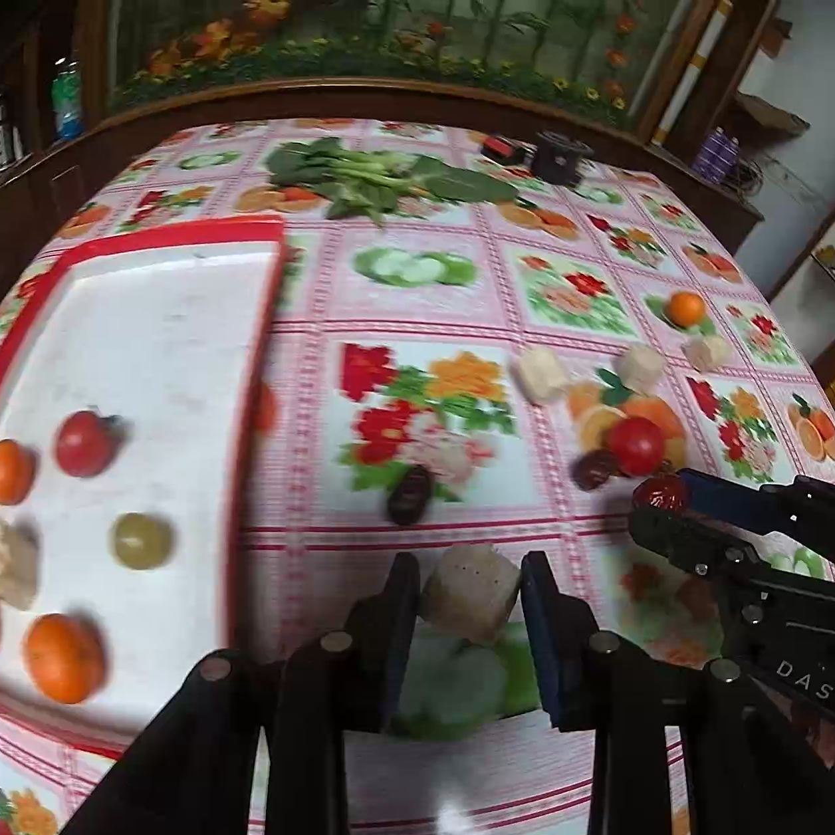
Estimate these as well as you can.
**Estimate, in the real 3D scene, the distance from the pale chunk at pixel column 471, row 592 to the red-rimmed white tray at pixel column 146, row 328.**
~23.8 cm

**Find the true width of the pale chunk at pixel column 471, row 592.**
The pale chunk at pixel column 471, row 592: about 2.4 cm.

**Depth estimate for the red-rimmed white tray, please.**
Somewhere near 18.1 cm.

